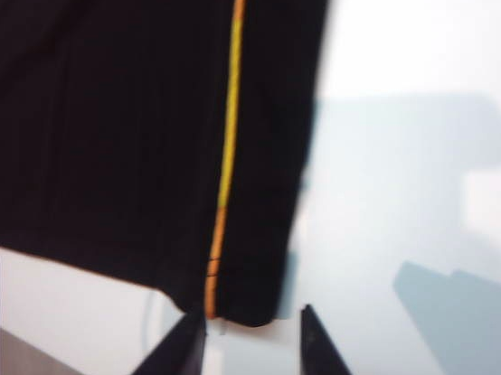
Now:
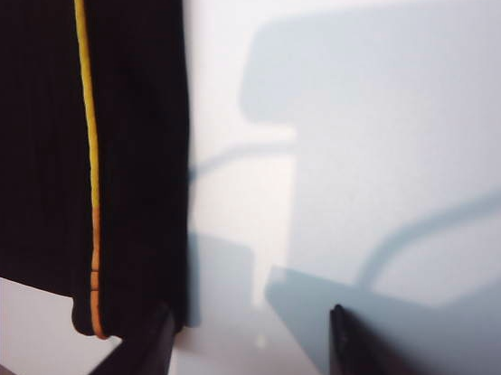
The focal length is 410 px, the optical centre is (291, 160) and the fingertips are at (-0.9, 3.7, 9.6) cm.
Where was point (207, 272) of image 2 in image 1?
[299, 272]
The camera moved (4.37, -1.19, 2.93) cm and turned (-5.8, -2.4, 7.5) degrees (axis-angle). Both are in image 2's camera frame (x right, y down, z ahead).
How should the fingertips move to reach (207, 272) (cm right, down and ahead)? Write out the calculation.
Same point in image 1: (299, 272)
Lens distortion: small
With the camera's turn undone = (299, 272) rotated by (5.8, 2.4, -7.5) degrees = (327, 226)
Parallax in x = 327 - 207 = 120 px
Pixels from centre = 327 - 291 = 36 px
Depth = (focal length · move right - pixels from centre · move ahead) / parallax = (410 · 4.37 - 36 · 2.93) / 120 = (1791.7 - 105.48) / 120 = 1686.22 / 120 = 14.1 cm
Right of the camera = (x - centre x) · depth / focal length = (207 - 291) · 14.1 / 410 = -2.9 cm
Down from the camera = (y - centre y) · depth / focal length = (272 - 160) · 14.1 / 410 = 3.9 cm
Offset = (right, down, depth) - fingertips = (-2.9, 3.9, 14.1) - (-0.9, 3.7, 9.6) = (-2.0, 0.2, 4.5) cm
Between the fingers? no
